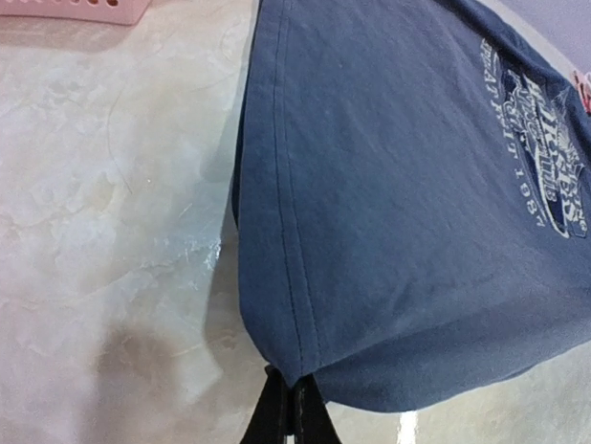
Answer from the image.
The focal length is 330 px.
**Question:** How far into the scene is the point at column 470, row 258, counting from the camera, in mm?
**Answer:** 202 mm.

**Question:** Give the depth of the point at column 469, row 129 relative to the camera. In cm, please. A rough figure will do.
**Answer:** It's about 24 cm away.

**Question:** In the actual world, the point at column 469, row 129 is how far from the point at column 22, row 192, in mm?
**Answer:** 321 mm

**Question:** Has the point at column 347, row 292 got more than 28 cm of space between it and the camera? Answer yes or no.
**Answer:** no

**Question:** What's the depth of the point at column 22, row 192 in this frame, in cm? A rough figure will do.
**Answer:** 13 cm or so.

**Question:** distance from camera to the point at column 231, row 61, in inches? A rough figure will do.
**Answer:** Around 7 in.

